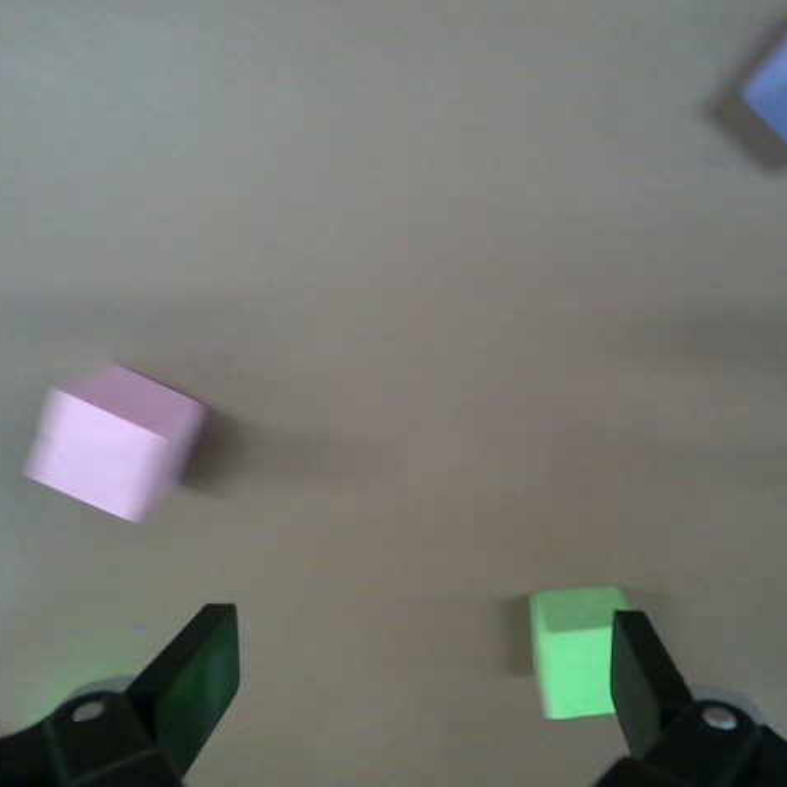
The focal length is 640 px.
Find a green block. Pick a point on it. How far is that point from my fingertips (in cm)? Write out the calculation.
Where the fingertips would meet: pixel (426, 640), depth ≈ 16.4 cm
Green block: pixel (571, 622), depth ≈ 40.9 cm
Forward = object depth − fingertip depth = 40.9 − 16.4 = 24.5 cm
Right of the fingertips ≈ 7.8 cm
Down from the fingertips ≈ 8.1 cm
Total distance = √(forward² + right² + down²) = √(24.5² + 7.8² + 8.1²) = 27.0 cm
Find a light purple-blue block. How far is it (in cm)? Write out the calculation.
Position in the image: (117, 430)
Edge pixels: (86, 502), (139, 375)
Span in pixels = √((139 − 86)² + (502 − 375)²) = 138 px
Actual span ≈ 8.1 cm
Distance from the camera = focal length × actual span / span in pixels = 640 × 8.1 / 138 = 37.6 cm
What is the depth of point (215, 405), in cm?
40.8
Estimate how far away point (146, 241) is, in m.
0.375
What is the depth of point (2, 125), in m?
0.354
